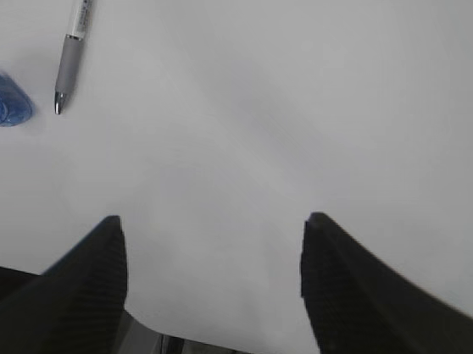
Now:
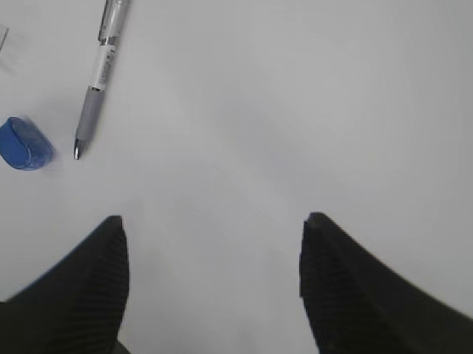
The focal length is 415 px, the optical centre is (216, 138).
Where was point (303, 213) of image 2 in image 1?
[298, 165]
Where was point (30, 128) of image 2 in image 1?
[6, 82]
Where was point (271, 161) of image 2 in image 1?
[264, 111]
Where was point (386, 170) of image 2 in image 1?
[384, 117]
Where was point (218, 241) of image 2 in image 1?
[210, 196]
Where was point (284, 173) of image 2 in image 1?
[278, 123]
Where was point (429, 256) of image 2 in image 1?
[428, 204]
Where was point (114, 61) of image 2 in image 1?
[92, 6]
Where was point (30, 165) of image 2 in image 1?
[7, 120]
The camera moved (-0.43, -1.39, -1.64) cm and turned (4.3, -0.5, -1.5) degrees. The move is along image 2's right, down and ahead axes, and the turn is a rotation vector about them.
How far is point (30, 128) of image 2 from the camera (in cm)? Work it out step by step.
In image 1: (6, 82)
Lens distortion: small
Without the rotation = (6, 82) rotated by (-4.3, 0.5, 1.5) degrees = (13, 108)
Parallax in y = 108 - 128 = -20 px
Pixels from centre = 108 - 138 = -30 px
Depth = (focal length * move down - pixels from centre * move ahead) / parallax = (415 * (-1.39) - (-30) * (-1.64)) / (-20) = (-576.85 - 49.2) / (-20) = -626.05 / (-20) = 31.3 cm
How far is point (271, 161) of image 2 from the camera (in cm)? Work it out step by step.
In image 1: (264, 111)
Lens distortion: small
Without the rotation = (264, 111) rotated by (-4.3, 0.5, 1.5) degrees = (268, 143)
Parallax in y = 143 - 161 = -18 px
Pixels from centre = 143 - 138 = 5 px
Depth = (focal length * move down - pixels from centre * move ahead) / parallax = (415 * (-1.39) - 5 * (-1.64)) / (-18) = (-576.85 - (-8.2)) / (-18) = -568.65 / (-18) = 31.6 cm
